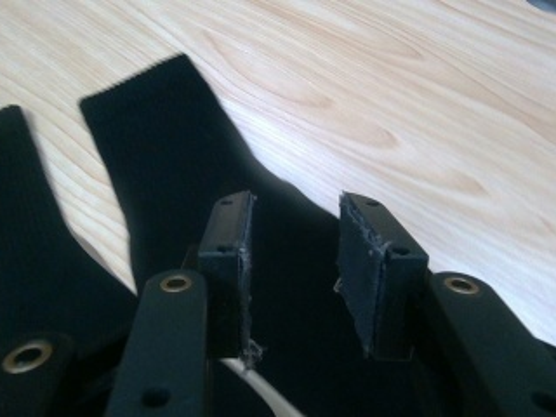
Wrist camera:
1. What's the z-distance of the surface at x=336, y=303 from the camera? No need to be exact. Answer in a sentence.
The surface at x=336, y=303 sits about 17 centimeters away.
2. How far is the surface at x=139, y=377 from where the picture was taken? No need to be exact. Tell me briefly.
Depth: 5 centimeters.
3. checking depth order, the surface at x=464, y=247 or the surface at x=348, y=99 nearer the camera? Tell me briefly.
Should be the surface at x=464, y=247.
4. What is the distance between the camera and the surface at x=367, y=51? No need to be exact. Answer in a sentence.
I'd say 23 centimeters.
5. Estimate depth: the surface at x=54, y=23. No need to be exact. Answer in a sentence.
That's 25 centimeters.
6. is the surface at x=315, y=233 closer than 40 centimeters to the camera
yes
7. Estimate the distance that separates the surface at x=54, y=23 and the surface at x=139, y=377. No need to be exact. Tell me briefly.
Around 29 centimeters.
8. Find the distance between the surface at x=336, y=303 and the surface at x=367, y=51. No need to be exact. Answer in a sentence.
They're about 16 centimeters apart.
